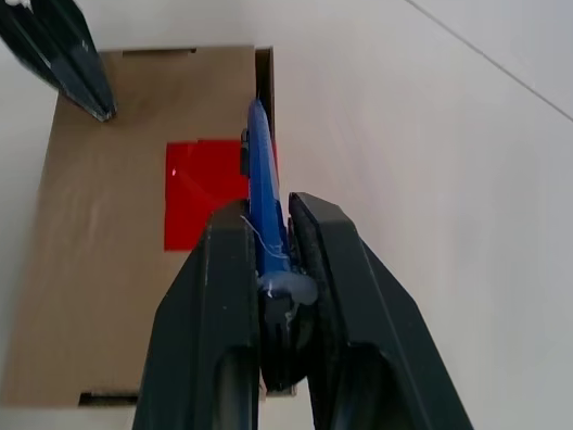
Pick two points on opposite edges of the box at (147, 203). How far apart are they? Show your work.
True size ≈ 14.1 cm
Endpoints: (108, 404), (177, 51)
Size in pixels = √((177 - 108)² + (404 - 51)²) = 360 px
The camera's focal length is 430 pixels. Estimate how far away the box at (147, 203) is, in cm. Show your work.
Distance from the camera = focal length · true size / size in pixels = 430 · 14.1 / 360 = 16.8 cm
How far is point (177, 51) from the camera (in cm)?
19.3
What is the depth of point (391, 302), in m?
0.06
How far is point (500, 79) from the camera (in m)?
0.26
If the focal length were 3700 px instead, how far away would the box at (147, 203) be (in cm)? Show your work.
Distance from the camera = focal length · true size / size in pixels = 3700 · 14.1 / 360 = 144.9 cm
